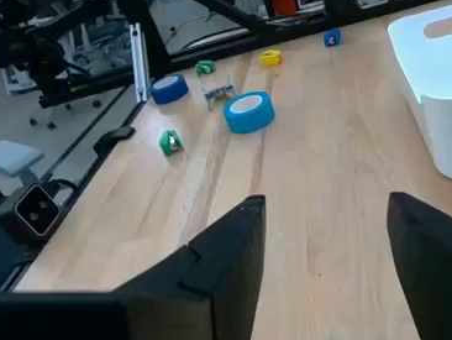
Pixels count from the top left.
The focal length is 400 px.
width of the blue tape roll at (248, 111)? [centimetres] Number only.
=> 5.1
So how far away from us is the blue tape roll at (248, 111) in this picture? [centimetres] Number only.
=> 41.5
